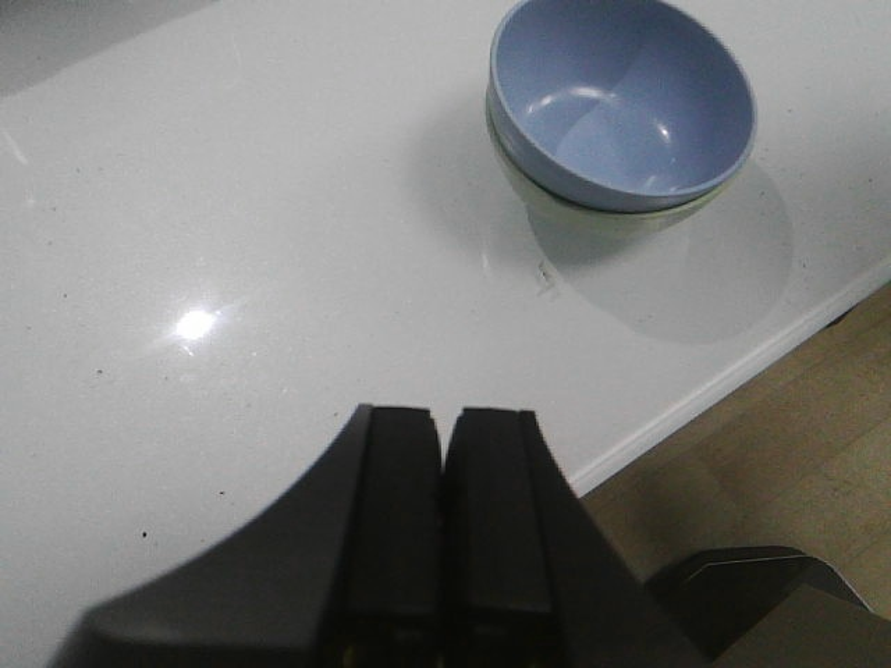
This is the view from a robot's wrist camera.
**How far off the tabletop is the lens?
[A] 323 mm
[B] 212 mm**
[A] 323 mm

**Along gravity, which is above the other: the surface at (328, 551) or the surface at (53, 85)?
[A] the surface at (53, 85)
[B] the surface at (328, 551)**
[B] the surface at (328, 551)

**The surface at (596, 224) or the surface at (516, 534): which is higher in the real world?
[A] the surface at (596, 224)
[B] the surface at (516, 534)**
[B] the surface at (516, 534)

